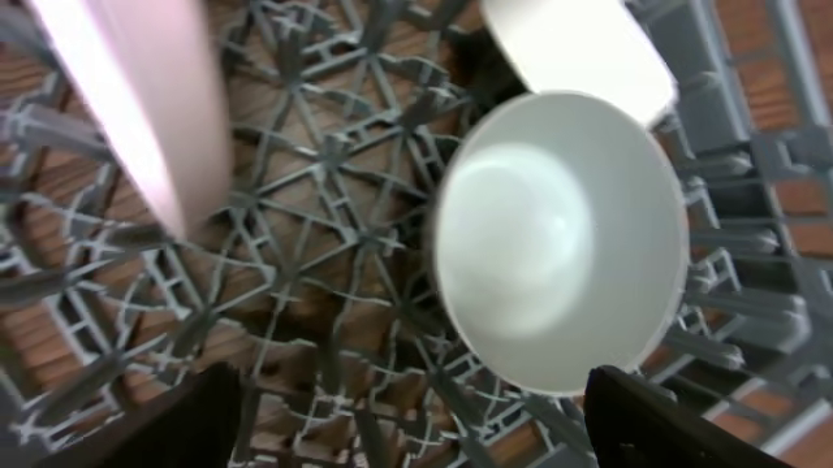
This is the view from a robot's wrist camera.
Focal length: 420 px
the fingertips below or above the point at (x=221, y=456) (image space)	above
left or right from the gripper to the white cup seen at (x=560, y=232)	right
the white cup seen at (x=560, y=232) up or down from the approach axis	down
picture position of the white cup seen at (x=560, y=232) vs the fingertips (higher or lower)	higher
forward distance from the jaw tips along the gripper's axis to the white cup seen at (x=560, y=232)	145mm
